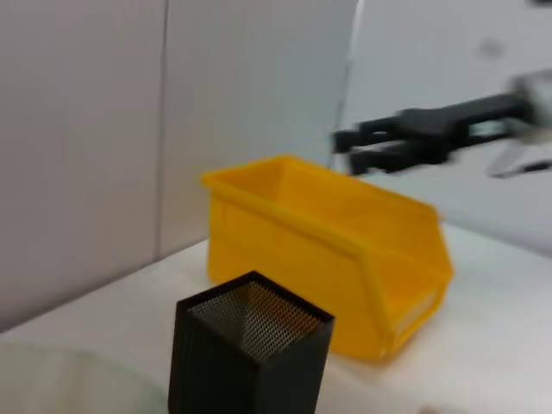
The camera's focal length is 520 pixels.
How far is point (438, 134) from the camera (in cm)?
42.4
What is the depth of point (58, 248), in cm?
47.1
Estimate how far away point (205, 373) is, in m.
0.310
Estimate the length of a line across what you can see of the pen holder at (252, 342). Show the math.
Physical size ≈ 9.5 cm
Edge pixels: (173, 342), (329, 342)
Size in the image = 329 − 173 = 156 px
